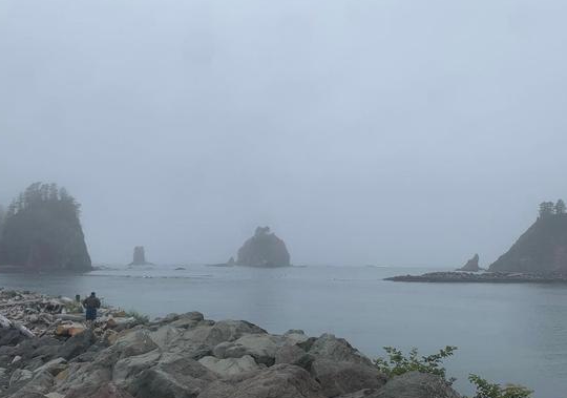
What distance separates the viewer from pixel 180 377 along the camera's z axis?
27.8 feet

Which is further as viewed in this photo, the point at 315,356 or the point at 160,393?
the point at 315,356

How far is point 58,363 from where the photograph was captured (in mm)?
13429

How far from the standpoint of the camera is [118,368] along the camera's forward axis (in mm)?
10705

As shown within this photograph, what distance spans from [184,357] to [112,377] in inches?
81.2

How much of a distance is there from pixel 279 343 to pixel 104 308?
729 inches

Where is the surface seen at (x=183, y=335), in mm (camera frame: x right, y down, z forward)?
(-2590, 3533, 13799)

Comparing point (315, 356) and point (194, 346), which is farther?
point (194, 346)

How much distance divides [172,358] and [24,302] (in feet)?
64.7

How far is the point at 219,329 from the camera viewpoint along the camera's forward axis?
551 inches

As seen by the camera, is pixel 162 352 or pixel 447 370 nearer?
pixel 162 352

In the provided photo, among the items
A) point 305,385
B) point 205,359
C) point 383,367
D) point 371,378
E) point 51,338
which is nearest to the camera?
point 305,385

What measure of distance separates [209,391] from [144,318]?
14335 millimetres

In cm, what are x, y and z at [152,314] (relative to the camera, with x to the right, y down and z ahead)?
(-965, 855, 3946)

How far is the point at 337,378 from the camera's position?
27.9 feet

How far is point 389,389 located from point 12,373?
457 inches

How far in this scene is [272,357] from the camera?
416 inches

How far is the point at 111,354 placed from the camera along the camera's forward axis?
38.1ft

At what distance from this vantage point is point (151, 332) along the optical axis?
15.4 metres

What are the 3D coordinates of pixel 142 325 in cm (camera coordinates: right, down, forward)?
(-499, 446, 1888)

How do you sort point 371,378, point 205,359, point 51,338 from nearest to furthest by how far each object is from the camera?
1. point 371,378
2. point 205,359
3. point 51,338

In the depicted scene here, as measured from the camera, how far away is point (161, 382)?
817 cm

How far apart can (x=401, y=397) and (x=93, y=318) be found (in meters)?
17.4
